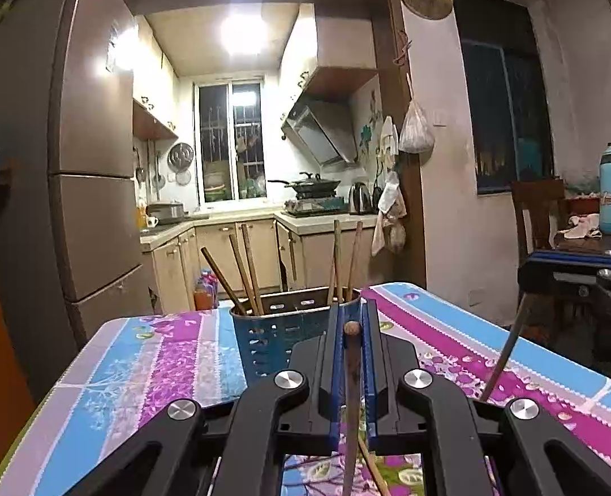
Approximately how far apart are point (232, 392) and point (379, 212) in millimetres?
1421

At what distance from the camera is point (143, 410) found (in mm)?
400

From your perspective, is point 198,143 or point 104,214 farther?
point 198,143

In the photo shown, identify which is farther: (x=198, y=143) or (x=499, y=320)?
(x=198, y=143)

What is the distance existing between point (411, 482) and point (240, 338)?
0.758ft

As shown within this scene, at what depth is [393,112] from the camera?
1.66m

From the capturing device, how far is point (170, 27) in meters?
2.14

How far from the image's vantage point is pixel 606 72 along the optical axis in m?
1.36

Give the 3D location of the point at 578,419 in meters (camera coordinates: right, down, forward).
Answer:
(0.288, 0.201, 0.261)

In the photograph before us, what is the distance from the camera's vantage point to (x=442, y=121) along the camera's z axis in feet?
5.19

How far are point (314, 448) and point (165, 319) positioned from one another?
2.474ft

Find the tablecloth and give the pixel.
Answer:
[153,377]

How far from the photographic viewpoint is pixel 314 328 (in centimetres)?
36.8

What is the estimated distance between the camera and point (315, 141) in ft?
9.01

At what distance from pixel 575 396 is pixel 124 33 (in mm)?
1624

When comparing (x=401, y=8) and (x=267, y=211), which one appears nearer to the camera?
(x=401, y=8)

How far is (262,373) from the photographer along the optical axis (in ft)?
1.22

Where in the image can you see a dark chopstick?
(350, 422)

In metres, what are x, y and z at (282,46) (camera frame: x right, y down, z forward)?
(-0.262, -1.819, 2.803)
